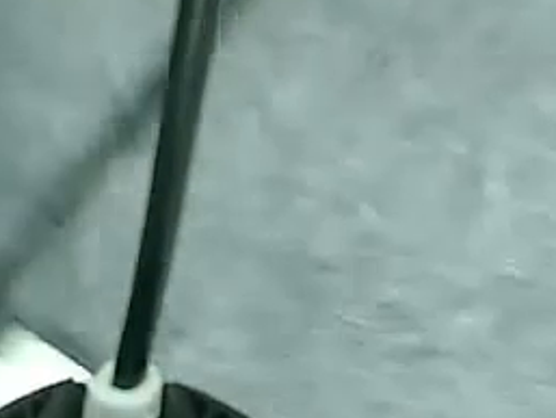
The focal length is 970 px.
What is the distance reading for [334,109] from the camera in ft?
0.737

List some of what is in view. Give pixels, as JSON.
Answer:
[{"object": "black cord", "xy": [180, 76]}]

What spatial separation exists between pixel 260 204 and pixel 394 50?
0.046 metres

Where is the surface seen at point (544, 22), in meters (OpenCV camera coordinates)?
(0.059, -0.042, 0.227)

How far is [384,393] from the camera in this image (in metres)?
0.226

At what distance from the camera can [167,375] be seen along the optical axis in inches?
8.76

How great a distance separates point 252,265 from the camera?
0.224 meters

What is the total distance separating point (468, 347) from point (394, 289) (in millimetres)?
21

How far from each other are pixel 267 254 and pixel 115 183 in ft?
0.126

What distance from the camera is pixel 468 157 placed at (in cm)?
22.7

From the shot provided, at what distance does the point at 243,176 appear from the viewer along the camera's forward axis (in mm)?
224

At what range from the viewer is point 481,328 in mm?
228

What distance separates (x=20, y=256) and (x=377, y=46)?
0.095 meters

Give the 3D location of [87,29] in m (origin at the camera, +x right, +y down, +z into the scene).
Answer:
(-0.043, -0.041, 0.220)

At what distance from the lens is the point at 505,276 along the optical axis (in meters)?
0.228
